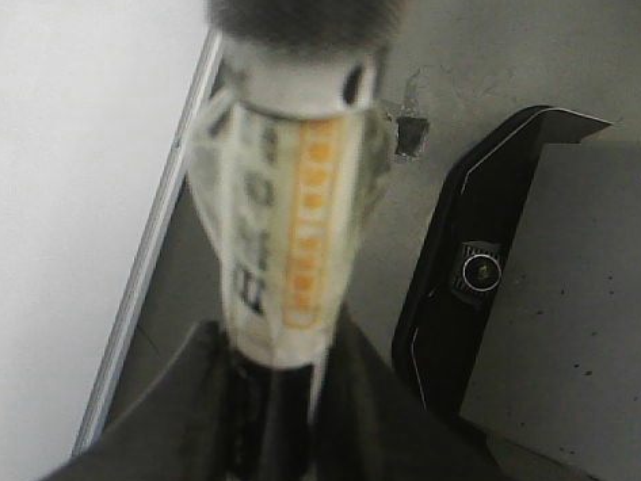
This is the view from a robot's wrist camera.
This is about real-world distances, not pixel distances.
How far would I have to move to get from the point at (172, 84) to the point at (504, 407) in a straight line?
About 52.3 cm.
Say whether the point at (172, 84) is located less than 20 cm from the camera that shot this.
No.
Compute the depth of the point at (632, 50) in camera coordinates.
100.4 cm or so.
